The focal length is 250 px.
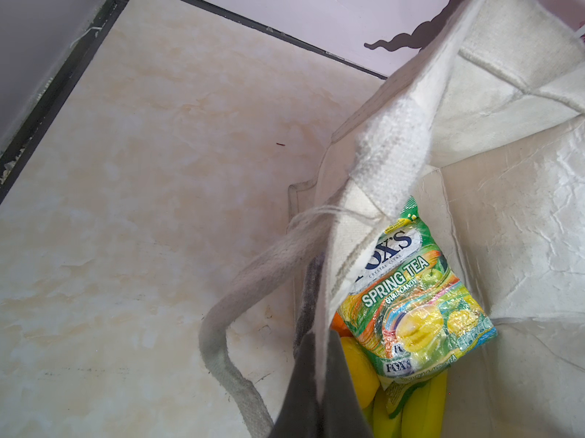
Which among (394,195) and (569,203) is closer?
(394,195)

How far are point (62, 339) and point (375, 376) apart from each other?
295 mm

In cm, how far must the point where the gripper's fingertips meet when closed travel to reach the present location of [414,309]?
17.2

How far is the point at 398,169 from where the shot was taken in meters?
0.075

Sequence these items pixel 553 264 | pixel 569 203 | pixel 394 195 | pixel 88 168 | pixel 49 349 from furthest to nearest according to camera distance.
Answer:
pixel 88 168 → pixel 49 349 → pixel 553 264 → pixel 569 203 → pixel 394 195

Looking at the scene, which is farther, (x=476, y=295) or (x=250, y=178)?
(x=250, y=178)

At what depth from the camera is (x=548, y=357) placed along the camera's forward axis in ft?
0.650

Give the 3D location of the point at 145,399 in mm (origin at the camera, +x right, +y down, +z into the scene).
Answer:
(-138, 161, 256)

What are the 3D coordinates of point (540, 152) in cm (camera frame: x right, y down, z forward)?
(18.5, -4.7, 16.2)

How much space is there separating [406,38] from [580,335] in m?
0.523

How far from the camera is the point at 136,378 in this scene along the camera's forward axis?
260 mm

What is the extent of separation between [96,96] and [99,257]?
204 mm

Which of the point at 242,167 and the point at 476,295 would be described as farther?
the point at 242,167

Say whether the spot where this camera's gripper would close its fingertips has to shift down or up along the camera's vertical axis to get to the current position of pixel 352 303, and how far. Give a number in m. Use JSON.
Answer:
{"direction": "down", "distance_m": 0.029}

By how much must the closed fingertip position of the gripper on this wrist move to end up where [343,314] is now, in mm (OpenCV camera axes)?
(42, 40, 144)

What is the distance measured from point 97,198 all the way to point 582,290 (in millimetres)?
480

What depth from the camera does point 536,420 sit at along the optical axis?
190 millimetres

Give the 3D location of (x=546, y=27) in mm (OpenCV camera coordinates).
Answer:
(112, -80, 94)

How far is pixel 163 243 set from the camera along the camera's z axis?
0.303 meters

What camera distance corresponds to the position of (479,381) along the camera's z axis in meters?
0.235

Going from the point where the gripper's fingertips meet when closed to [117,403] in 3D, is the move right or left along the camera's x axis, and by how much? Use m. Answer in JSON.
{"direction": "left", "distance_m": 0.169}

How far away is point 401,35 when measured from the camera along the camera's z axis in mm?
463

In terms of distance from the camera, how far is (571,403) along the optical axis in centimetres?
17.9

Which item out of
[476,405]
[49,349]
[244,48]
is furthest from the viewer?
[244,48]

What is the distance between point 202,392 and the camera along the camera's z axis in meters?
0.267

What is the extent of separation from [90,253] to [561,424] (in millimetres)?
453

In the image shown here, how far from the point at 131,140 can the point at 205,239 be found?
15.6cm
